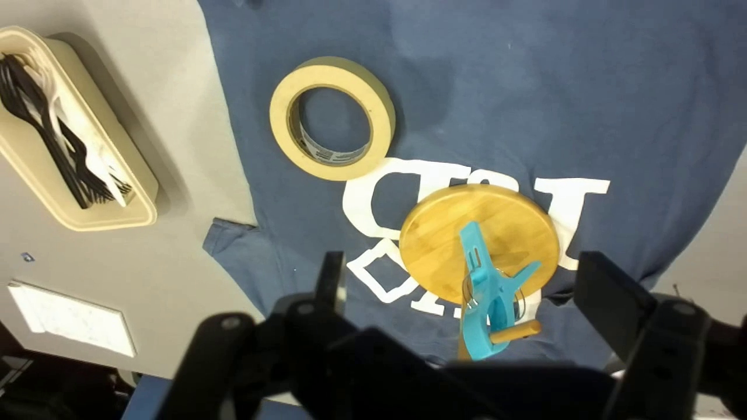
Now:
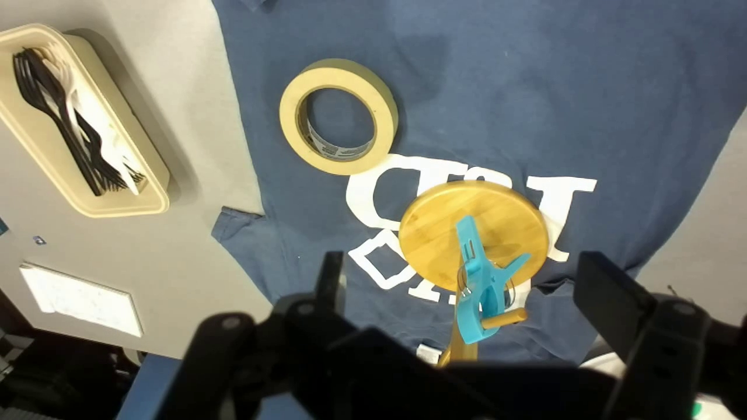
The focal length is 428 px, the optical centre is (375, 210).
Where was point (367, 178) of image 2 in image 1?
[364, 183]
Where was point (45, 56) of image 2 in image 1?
[27, 62]
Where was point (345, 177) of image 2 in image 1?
[341, 183]
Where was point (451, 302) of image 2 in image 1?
[457, 315]
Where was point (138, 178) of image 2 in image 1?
[125, 189]
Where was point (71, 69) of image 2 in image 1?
[53, 76]
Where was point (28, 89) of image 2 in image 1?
[9, 97]
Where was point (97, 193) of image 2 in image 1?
[83, 206]
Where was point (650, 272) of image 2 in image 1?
[669, 280]
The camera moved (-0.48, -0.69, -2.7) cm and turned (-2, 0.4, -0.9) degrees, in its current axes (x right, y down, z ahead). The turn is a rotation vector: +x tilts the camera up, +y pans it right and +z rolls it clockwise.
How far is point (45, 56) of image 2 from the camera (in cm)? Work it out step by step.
In image 1: (27, 62)
Lens distortion: small
Corrected for the turn = (27, 62) rotated by (2, -0.4, 0.9) degrees = (20, 39)
Shift in x = 20 - 45 = -25 px
Pixels from centre = 20 - 375 = -355 px
Depth = (focal length · move right - pixels from centre · move ahead) / shift = (428 · (-0.48) - (-355) · (-2.7)) / (-25) = (-205.44 - 958.5) / (-25) = -1163.94 / (-25) = 46.6 cm
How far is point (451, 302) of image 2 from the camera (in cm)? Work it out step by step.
In image 1: (457, 315)
Lens distortion: small
Corrected for the turn = (457, 315) rotated by (2, -0.4, 0.9) degrees = (452, 300)
Shift in y = 300 - 302 = -2 px, too small to triangulate
Depth ≈ 55.1 cm
